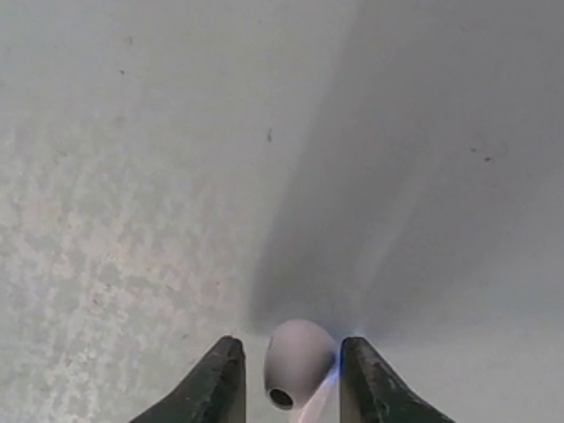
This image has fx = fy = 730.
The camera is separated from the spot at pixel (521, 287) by 14.2 centimeters.
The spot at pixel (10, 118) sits 13.8 centimeters from the camera.
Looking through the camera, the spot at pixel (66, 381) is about 16.9 centimeters away.
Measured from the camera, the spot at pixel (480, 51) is 12.2 centimeters away.
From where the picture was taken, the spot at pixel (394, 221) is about 13.9 centimeters away.
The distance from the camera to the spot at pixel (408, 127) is 13.0 centimeters.
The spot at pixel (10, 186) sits 14.5 centimeters from the camera.
